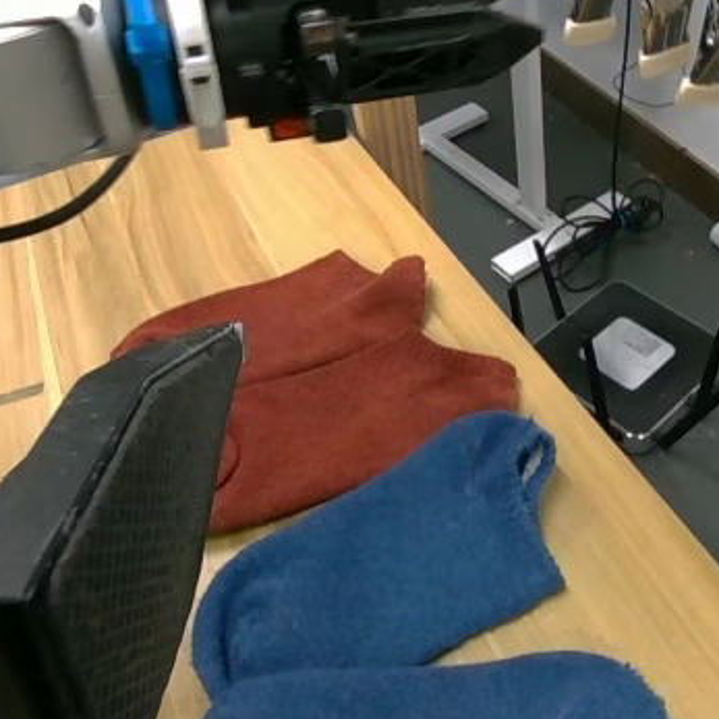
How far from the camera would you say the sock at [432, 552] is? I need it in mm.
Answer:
~349 millimetres
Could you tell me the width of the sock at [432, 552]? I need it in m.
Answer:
~0.078 metres
